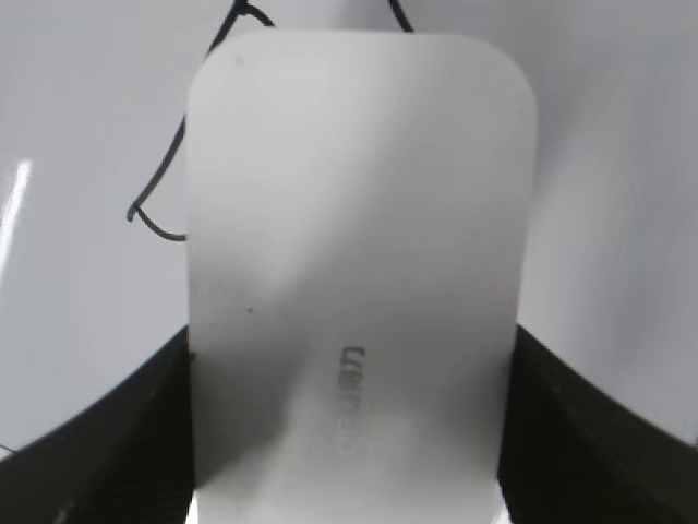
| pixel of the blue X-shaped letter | Not in the image. |
| eraser (x, y) | column 360, row 218 |
